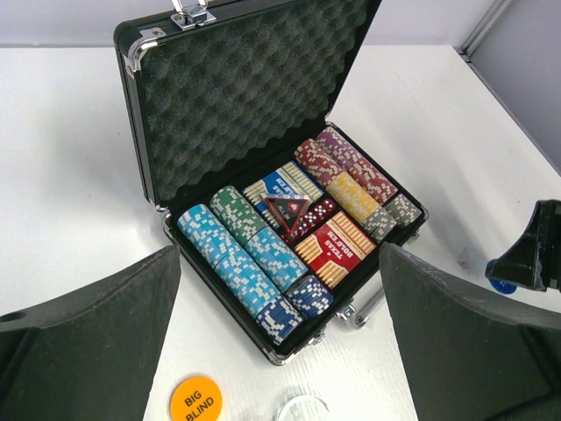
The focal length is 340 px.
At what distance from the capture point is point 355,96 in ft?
2.037

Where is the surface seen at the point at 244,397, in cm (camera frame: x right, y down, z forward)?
(-3.9, 18.4, 33.9)

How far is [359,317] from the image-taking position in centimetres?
40.6

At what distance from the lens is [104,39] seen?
1.814ft

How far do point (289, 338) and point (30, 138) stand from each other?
15.82 inches

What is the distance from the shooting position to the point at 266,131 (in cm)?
43.2

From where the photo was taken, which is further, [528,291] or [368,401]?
[528,291]

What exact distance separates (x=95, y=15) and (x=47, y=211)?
32.9 cm

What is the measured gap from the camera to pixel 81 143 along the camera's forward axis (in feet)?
1.445

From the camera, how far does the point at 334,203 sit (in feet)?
1.492

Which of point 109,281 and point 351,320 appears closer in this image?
point 109,281

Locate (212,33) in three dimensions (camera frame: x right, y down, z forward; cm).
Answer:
(-5.4, -13.6, 25.8)

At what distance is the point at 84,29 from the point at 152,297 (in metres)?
0.585

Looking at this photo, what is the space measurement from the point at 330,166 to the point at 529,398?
1.338 ft

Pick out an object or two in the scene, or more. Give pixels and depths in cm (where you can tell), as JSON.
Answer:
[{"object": "blue button", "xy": [500, 284], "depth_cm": 45.5}, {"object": "clear round button", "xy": [301, 409]}]

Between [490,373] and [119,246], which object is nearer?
[490,373]

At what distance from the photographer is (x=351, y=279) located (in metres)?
0.401

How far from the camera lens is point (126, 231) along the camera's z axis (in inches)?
15.60
